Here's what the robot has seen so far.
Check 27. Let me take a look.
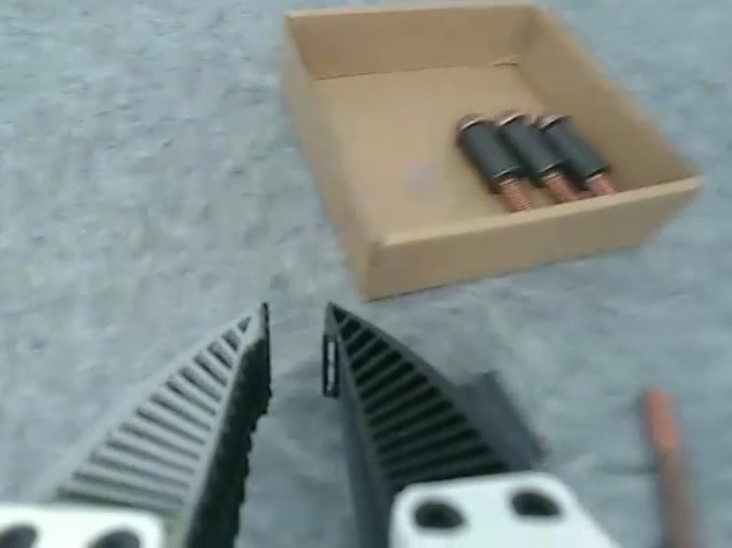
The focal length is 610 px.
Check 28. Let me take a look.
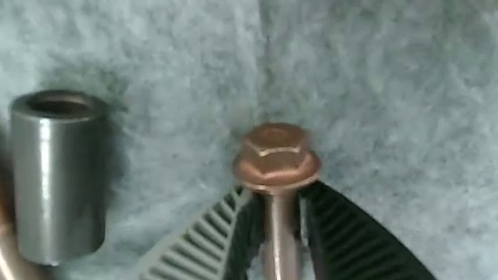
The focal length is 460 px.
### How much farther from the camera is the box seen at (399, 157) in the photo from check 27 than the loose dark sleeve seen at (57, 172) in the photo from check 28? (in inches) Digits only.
6.5

